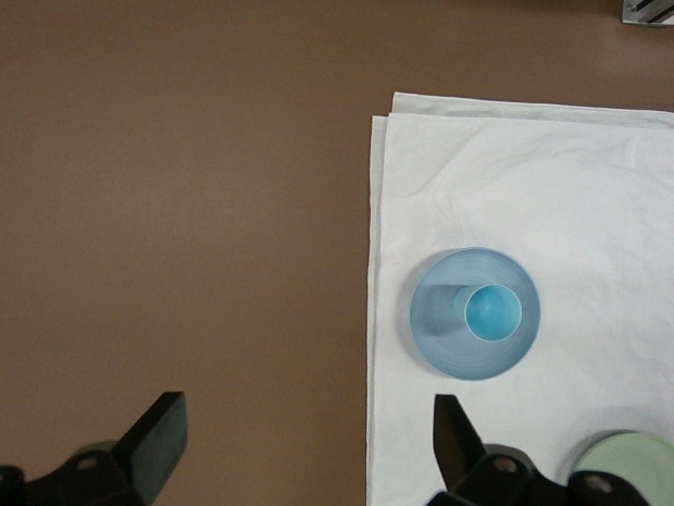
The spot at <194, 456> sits 63 centimetres from the camera.
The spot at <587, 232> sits 64 centimetres from the camera.
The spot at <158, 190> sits 62 centimetres from the camera.
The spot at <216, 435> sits 63 centimetres from the camera.
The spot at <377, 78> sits 62 centimetres from the camera.
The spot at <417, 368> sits 64 centimetres from the camera.
